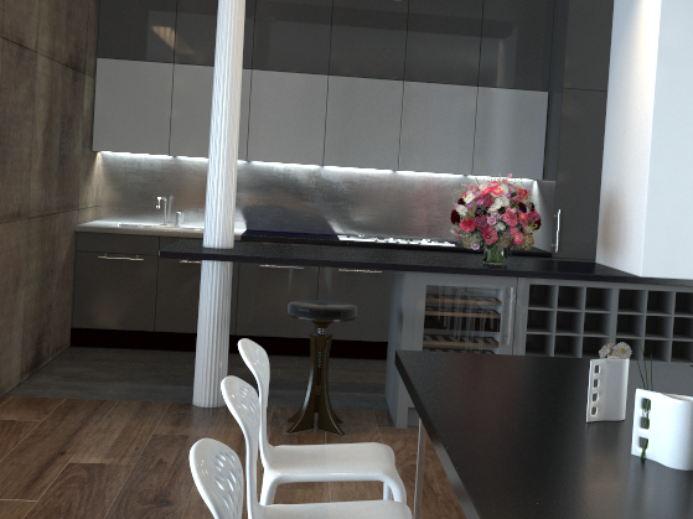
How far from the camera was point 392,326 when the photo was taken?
6.89 m

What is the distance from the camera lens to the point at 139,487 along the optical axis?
16.1ft

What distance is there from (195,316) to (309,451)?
459 cm

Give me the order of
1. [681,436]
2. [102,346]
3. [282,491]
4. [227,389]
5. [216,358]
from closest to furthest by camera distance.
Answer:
[681,436] → [227,389] → [282,491] → [216,358] → [102,346]

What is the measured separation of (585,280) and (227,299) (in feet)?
6.87

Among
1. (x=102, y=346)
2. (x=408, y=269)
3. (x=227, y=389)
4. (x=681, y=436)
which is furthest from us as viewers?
(x=102, y=346)

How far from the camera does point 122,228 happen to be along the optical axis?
8.30 meters

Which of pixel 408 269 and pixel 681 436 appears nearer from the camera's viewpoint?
pixel 681 436

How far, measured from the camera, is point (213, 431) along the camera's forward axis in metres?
5.98

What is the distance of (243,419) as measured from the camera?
2.88 metres

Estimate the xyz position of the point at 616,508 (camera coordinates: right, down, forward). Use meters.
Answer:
(0.59, 0.54, 2.38)

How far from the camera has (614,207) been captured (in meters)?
6.81

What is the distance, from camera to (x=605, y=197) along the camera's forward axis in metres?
7.02

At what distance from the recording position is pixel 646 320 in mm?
6578

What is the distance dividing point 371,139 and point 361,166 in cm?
23

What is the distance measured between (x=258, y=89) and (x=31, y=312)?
8.58ft

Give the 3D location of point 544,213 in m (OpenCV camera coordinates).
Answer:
(1.60, -0.37, 8.76)

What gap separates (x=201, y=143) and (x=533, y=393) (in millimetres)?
5523

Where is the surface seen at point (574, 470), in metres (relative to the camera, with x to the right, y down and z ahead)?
(0.56, 0.52, 2.68)

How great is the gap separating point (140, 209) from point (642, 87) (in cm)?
443

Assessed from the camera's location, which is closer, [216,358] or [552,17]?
[216,358]

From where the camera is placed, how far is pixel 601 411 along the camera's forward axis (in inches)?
128
